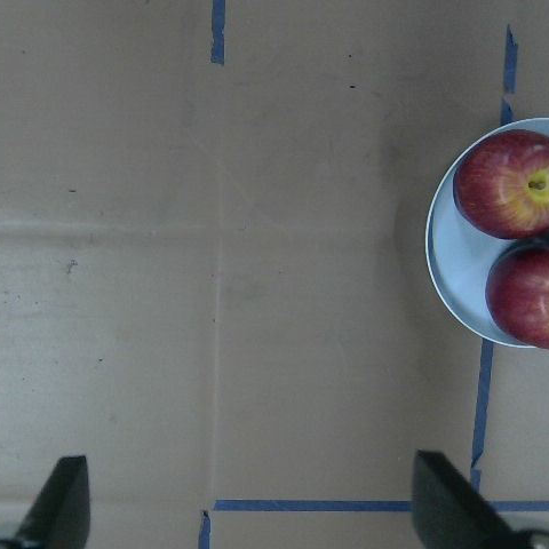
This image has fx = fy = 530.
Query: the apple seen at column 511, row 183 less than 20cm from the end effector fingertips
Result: no
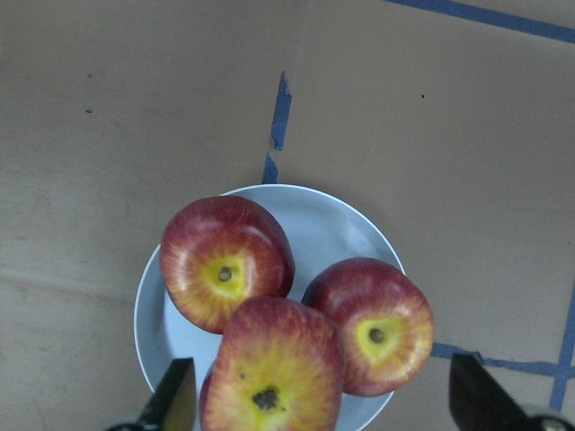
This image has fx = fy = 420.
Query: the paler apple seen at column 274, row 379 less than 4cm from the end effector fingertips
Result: yes
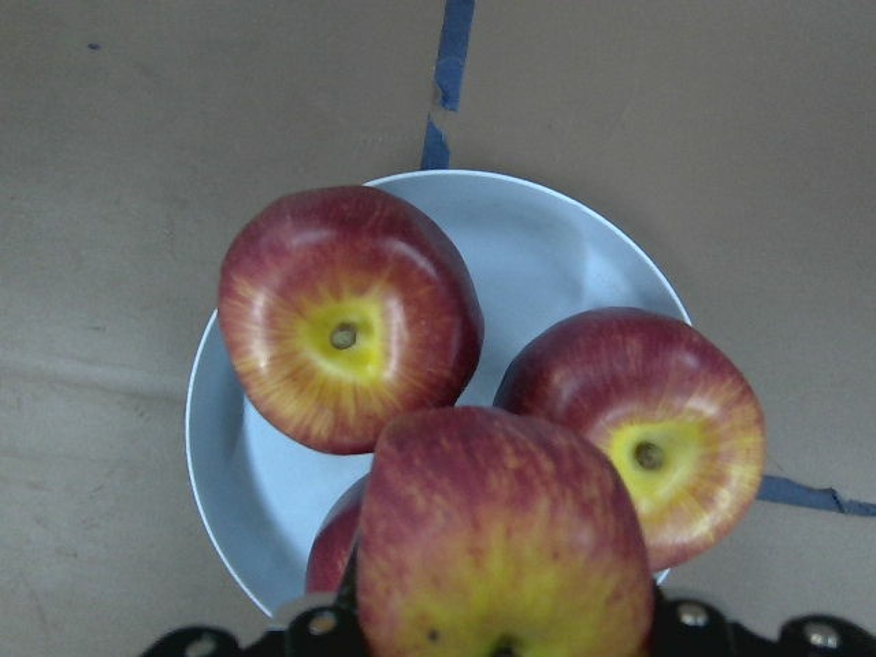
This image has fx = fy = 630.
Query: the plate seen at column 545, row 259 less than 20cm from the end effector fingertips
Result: yes
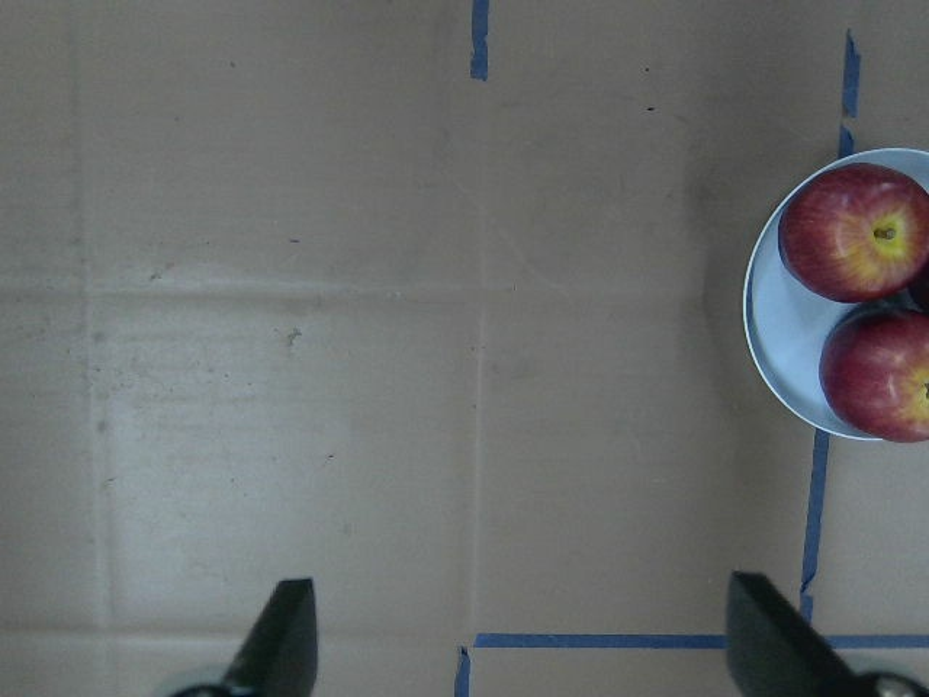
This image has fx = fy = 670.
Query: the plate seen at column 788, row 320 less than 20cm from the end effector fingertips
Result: no
